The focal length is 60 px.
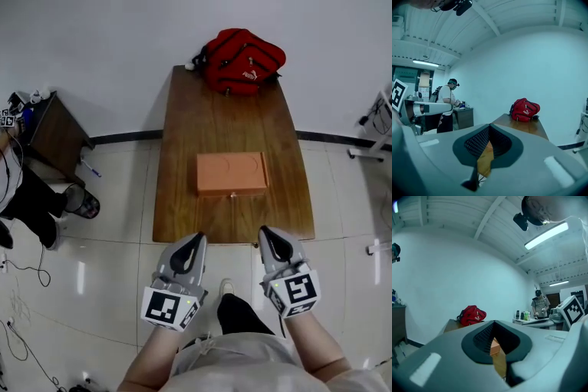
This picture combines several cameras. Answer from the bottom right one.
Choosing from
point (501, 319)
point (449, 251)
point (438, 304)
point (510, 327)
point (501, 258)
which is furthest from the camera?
point (501, 258)

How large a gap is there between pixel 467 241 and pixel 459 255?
499 millimetres

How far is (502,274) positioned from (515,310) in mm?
1101

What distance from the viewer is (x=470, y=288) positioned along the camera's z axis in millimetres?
1021

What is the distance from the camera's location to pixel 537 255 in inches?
50.13

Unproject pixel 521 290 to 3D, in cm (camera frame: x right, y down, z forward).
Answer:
(108.7, -12.7, 186.2)

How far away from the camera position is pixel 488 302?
117.9 centimetres

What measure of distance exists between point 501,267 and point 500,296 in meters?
0.799

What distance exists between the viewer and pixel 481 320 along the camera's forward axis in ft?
2.951

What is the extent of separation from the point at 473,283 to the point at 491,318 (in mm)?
801

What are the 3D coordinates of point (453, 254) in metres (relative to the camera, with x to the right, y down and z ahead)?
(-0.713, -0.774, 0.896)

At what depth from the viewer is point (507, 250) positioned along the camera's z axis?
1.578 m

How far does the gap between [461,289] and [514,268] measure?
1786 mm

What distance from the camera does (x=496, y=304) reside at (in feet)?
4.173

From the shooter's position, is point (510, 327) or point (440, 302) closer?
point (510, 327)

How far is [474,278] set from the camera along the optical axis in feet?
3.538

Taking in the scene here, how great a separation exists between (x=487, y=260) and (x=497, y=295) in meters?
0.861

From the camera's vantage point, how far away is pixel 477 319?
766 mm

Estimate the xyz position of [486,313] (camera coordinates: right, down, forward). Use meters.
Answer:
(-0.066, 0.381, 1.126)

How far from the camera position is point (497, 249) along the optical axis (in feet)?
4.978

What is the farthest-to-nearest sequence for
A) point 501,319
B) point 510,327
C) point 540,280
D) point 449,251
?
point 540,280 > point 501,319 > point 449,251 > point 510,327

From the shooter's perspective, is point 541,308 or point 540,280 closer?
point 541,308

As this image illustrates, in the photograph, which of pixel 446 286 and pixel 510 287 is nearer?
pixel 446 286
